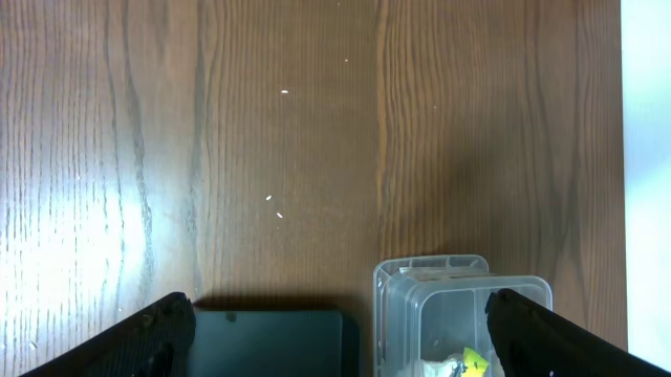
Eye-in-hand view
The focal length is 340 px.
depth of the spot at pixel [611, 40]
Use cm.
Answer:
The spot at pixel [611, 40] sits about 46.7 cm away.
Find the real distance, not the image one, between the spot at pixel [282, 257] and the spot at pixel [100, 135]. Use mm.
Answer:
Somewhere around 216 mm.
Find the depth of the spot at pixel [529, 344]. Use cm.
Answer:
Maybe 7.6 cm.
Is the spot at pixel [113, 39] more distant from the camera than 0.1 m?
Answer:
Yep
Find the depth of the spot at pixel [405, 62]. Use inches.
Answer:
It's about 15.8 in away.
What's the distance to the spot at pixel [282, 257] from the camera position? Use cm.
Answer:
Approximately 36.3 cm.
